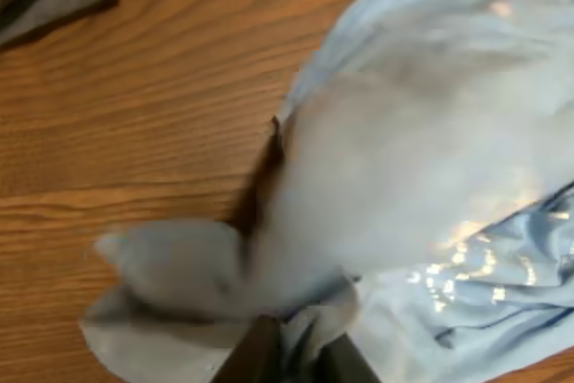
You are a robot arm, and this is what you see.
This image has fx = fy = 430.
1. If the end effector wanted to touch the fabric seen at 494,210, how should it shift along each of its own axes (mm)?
It's 123 millimetres to the right, 62 millimetres down and 166 millimetres forward.
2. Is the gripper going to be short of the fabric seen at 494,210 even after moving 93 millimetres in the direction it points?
Yep
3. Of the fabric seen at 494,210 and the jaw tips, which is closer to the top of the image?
The fabric seen at 494,210 is nearer the top of the image than the jaw tips.
